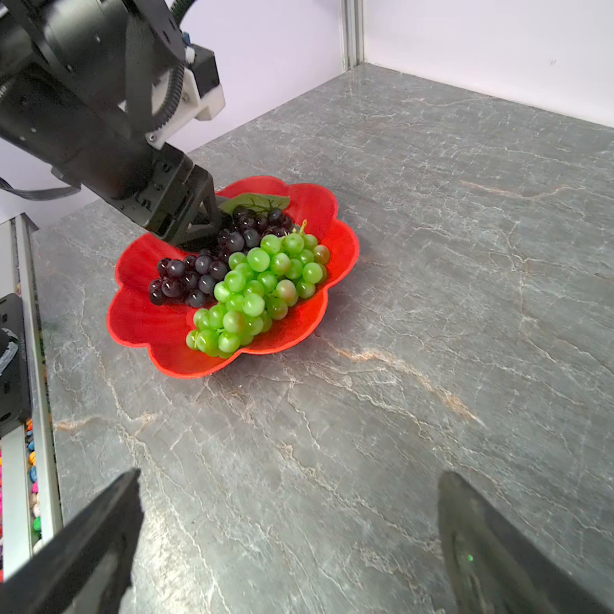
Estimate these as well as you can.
How far does the TCP still need to travel forward to reach the level of the red fruit bowl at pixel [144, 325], in mm? Answer in a sentence.

The along-axis distance from the fingertips to the red fruit bowl works out to 224 millimetres.

Is the red fruit bowl on the gripper's right or left side? Answer in a sentence.

Relative to the end effector, the red fruit bowl falls on the left.

